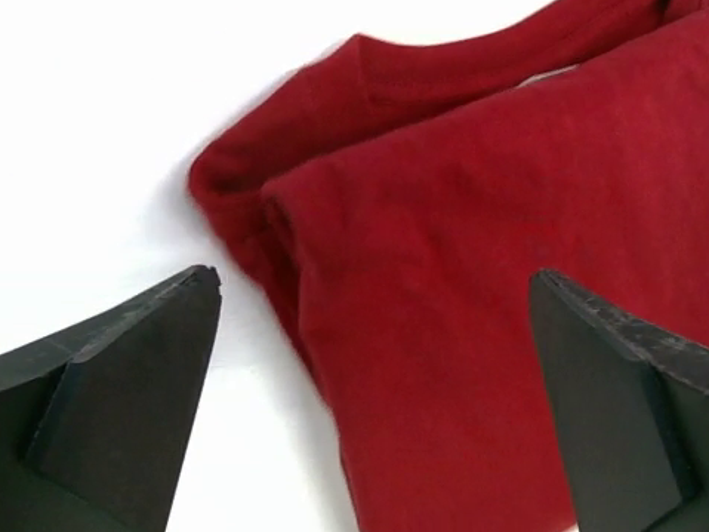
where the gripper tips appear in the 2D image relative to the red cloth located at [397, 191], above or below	below
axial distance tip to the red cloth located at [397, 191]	5.2 centimeters
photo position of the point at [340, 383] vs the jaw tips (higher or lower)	lower
